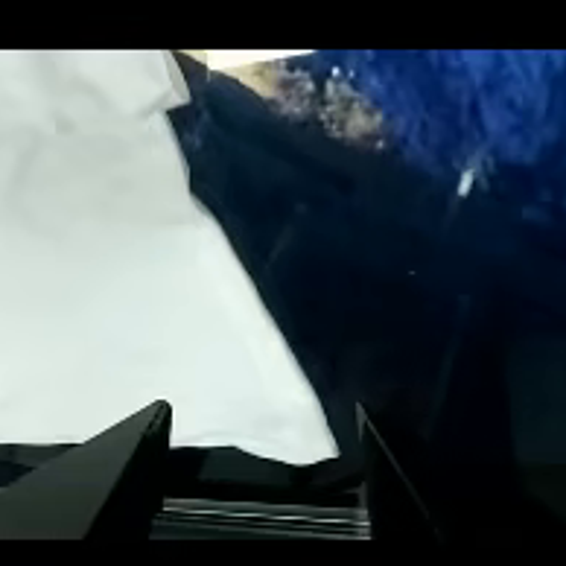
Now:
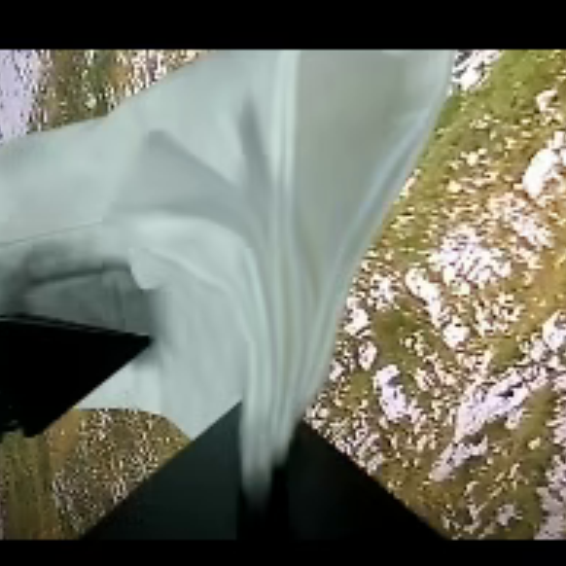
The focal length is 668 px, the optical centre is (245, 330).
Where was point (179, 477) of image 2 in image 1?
on the gripper
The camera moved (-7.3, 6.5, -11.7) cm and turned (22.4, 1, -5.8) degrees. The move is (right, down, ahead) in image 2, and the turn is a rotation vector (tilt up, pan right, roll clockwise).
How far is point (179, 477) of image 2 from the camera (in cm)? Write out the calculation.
In image 1: it moves with the camera, so can't triangulate
Estimated depth ≈ 14.6 cm
